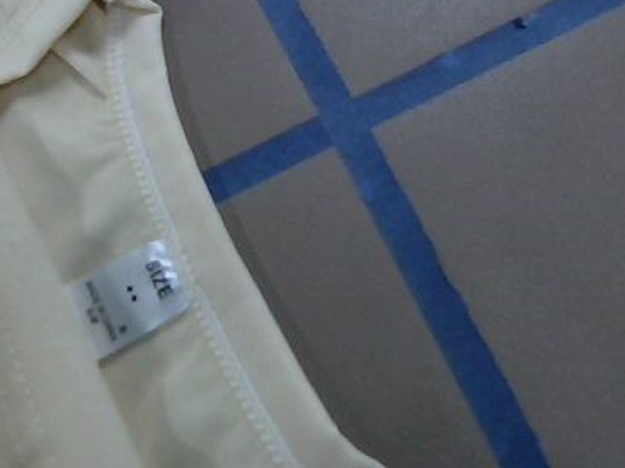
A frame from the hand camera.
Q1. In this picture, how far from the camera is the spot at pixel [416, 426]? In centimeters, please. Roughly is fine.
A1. 17

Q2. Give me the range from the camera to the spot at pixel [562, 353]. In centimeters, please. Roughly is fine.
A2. 17

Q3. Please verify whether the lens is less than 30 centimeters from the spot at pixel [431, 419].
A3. Yes

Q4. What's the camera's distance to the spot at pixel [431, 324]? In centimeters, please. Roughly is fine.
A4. 18

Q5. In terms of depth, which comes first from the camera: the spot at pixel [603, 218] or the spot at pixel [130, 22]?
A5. spot at pixel [603, 218]

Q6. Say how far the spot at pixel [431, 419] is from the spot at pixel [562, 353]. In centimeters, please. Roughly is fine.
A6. 3

